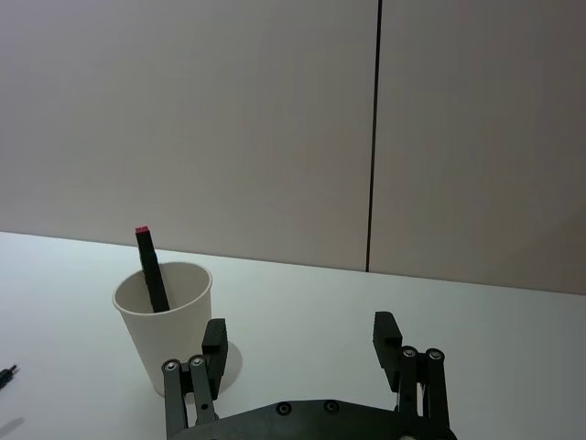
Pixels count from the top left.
straight-line distance the surface at x=267, y=102 to the surface at x=151, y=196: 28 cm
farther from camera (the surface at x=479, y=225 vs the surface at x=151, y=196): The surface at x=151, y=196
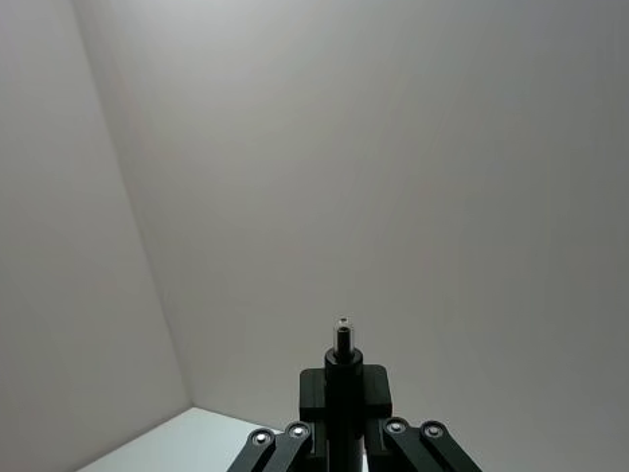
straight-line distance the surface at x=272, y=420 to the surface at x=449, y=182: 48 cm
farther from camera (the surface at x=272, y=420 vs the surface at x=449, y=182): The surface at x=272, y=420
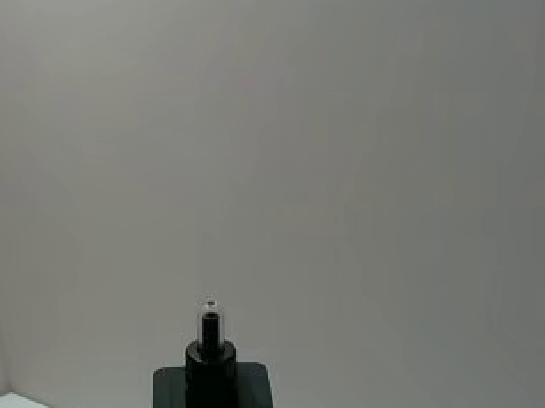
straight-line distance the surface at x=288, y=219 to the surface at x=379, y=203: 8 cm
farther from camera (the surface at x=379, y=203 vs the surface at x=91, y=78): The surface at x=91, y=78
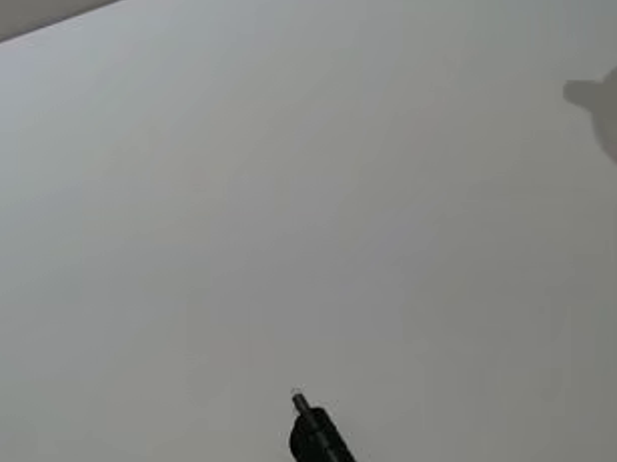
straight-line distance the surface at x=75, y=143 to the surface at x=569, y=253: 22 cm
farther from camera (the surface at x=75, y=143 vs the surface at x=495, y=225): The surface at x=75, y=143
